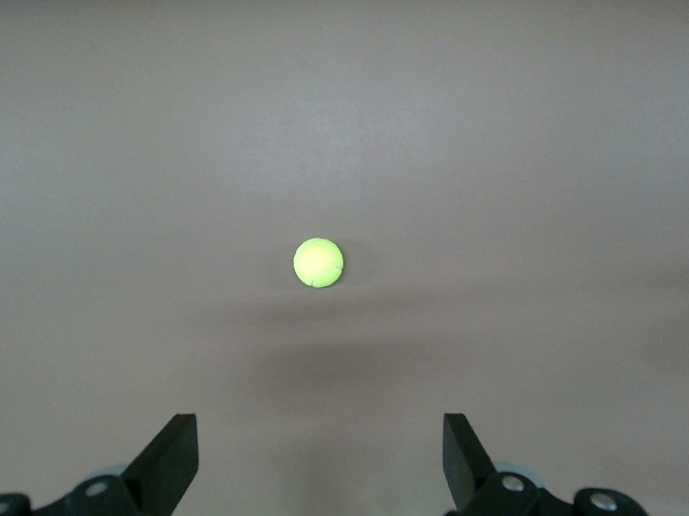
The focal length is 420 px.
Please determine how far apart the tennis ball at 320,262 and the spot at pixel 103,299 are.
Looks like 13.0 inches.
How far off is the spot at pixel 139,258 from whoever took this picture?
About 23.5 inches.
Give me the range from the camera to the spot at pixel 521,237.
The camera is 23.1 inches from the spot at pixel 521,237.
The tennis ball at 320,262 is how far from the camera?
Approximately 21.5 inches.
